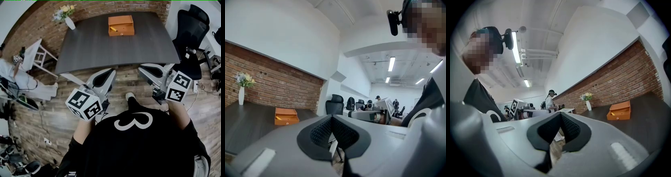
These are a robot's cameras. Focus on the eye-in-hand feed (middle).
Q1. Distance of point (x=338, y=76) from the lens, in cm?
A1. 129 centimeters

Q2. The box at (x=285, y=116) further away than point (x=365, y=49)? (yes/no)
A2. No

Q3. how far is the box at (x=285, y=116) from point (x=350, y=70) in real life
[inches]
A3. 81 inches

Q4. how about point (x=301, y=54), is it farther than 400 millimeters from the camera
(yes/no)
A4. Yes

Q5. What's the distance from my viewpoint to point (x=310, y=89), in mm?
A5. 1115 millimeters

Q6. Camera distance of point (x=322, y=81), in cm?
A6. 133 centimeters

